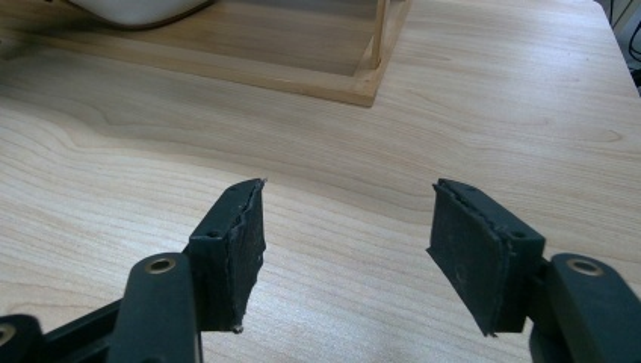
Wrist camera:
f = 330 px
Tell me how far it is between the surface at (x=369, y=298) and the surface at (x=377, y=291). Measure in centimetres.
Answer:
Approximately 0.5 centimeters.
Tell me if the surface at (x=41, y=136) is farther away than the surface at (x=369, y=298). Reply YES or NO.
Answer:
YES.
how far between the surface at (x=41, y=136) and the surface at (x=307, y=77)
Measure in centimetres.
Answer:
About 18.5 centimeters apart.
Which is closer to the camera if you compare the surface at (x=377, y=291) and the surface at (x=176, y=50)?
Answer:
The surface at (x=377, y=291) is closer to the camera.
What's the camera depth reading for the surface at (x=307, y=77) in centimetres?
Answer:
24.1 centimeters, roughly.
